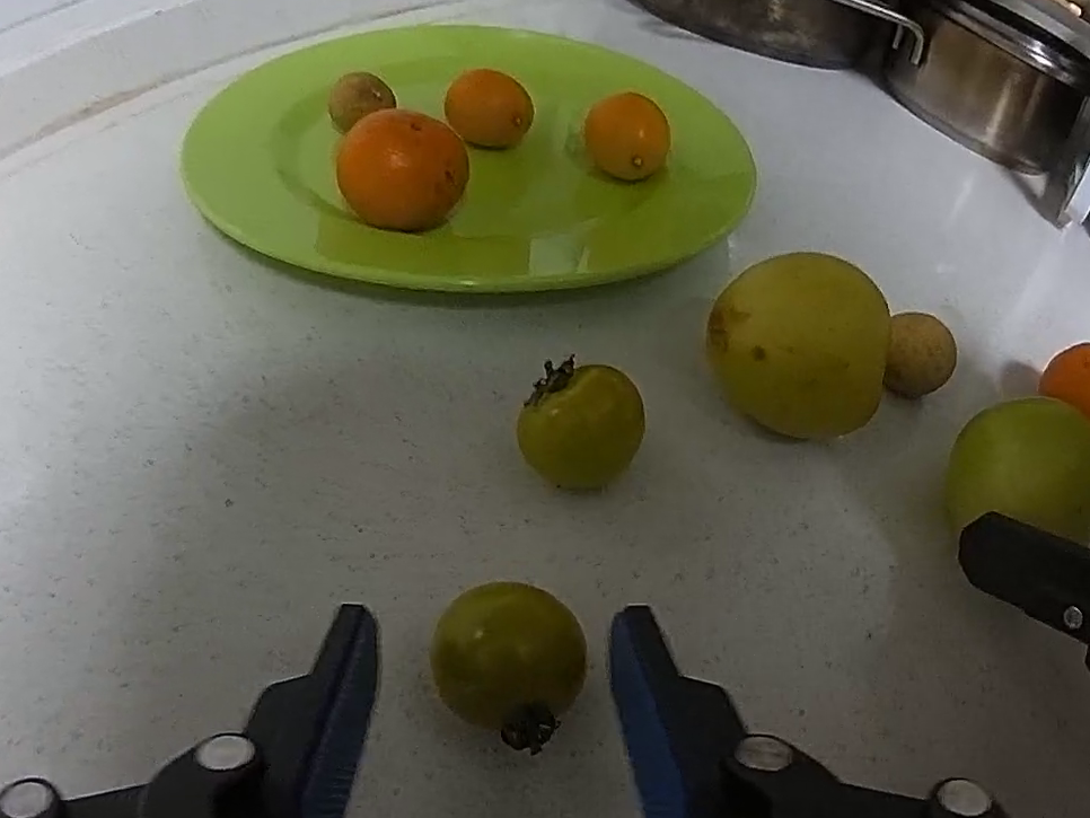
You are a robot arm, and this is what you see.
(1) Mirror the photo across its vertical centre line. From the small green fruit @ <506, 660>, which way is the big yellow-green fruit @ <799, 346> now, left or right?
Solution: left
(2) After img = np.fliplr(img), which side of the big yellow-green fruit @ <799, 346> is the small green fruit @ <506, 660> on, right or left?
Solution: right
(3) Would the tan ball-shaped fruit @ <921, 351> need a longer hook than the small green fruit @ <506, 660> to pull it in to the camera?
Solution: yes
